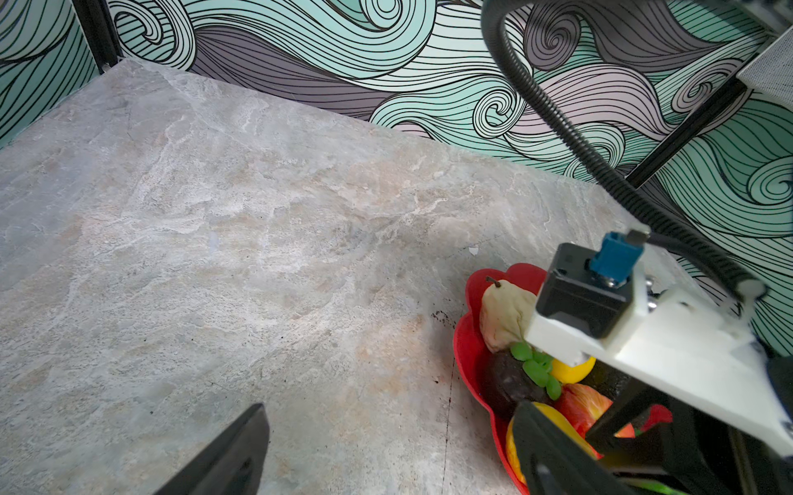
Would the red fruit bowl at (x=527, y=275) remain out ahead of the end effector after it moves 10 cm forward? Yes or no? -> Yes
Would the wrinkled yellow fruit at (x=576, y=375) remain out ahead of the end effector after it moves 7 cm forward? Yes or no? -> Yes
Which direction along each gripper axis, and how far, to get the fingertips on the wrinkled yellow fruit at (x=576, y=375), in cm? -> Right by 20 cm, down by 15 cm, forward by 14 cm
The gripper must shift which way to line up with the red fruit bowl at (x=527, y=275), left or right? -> Right
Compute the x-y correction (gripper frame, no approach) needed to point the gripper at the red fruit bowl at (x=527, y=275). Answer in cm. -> Right by 18 cm, down by 9 cm
